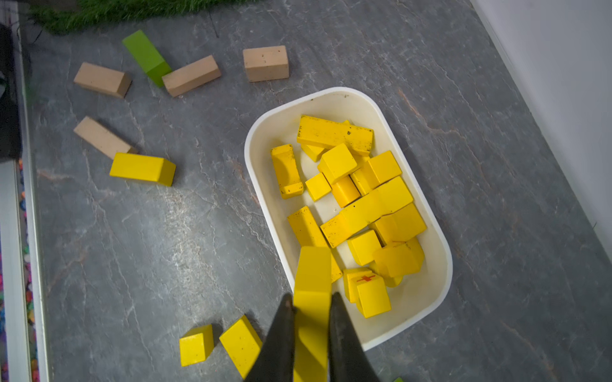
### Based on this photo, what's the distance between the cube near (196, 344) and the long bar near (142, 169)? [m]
0.195 m

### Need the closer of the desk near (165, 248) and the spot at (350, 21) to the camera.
the desk near (165, 248)

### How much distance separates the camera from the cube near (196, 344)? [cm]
22.6 cm

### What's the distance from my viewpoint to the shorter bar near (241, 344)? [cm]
23.8 cm

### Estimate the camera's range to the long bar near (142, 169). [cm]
25.8 cm

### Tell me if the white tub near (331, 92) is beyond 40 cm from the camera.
no

